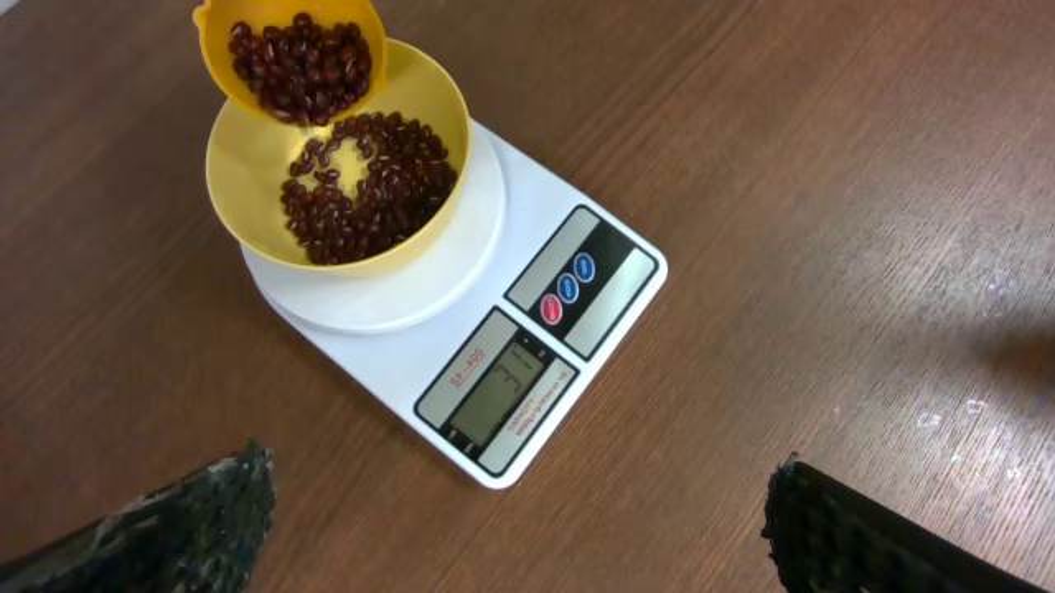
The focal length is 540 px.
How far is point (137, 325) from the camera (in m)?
0.31
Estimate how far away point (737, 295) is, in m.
0.30
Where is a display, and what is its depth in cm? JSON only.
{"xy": [515, 371], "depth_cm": 27.3}
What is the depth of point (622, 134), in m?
0.33
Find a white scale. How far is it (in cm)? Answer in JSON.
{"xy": [473, 336], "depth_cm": 27.5}
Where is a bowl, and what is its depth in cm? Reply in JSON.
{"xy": [254, 145], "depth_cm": 26.1}
